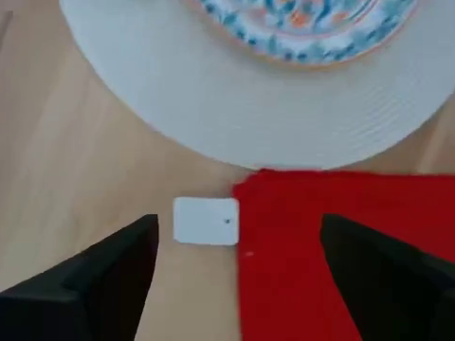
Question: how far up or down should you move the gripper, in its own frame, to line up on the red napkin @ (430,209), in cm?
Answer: down by 6

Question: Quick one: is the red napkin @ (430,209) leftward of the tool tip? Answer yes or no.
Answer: No

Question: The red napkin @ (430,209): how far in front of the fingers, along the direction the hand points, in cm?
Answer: 14

